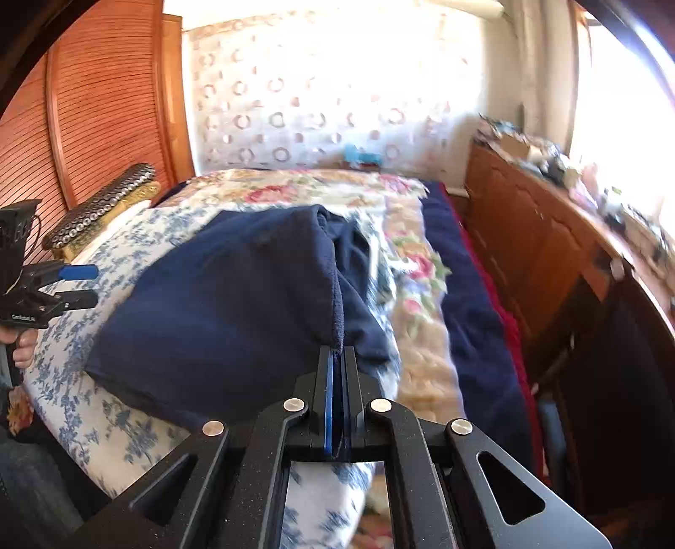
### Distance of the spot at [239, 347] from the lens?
20 cm

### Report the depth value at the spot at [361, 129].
173 cm

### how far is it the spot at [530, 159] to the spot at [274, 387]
163 cm

